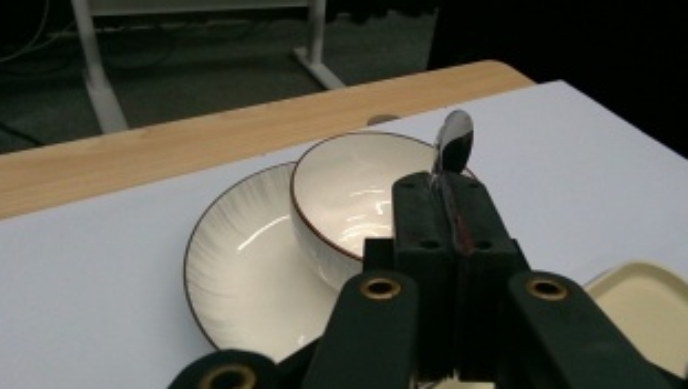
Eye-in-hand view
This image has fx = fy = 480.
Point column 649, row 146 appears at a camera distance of 47.7 cm.
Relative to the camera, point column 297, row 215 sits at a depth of 24.7 cm.
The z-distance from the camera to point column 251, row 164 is 38.7 cm.
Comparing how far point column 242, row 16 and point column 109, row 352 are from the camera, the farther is point column 242, row 16.
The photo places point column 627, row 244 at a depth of 36.2 cm.
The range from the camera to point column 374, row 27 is 230.2 cm.
